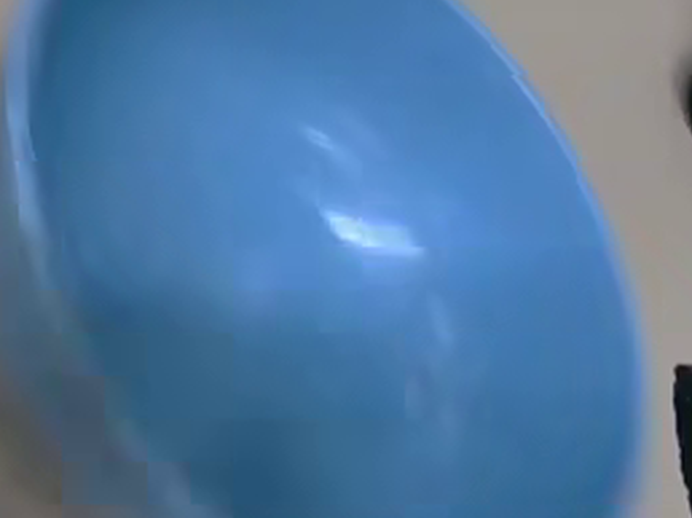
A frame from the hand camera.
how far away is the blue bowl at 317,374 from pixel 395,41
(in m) About 0.073 m.
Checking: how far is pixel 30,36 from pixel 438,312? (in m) 0.119 m
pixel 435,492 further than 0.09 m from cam yep
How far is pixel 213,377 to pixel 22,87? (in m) roughly 0.089 m
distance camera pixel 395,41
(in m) About 0.230 m.
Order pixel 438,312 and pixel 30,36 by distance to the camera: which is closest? Pretty sure it's pixel 30,36.
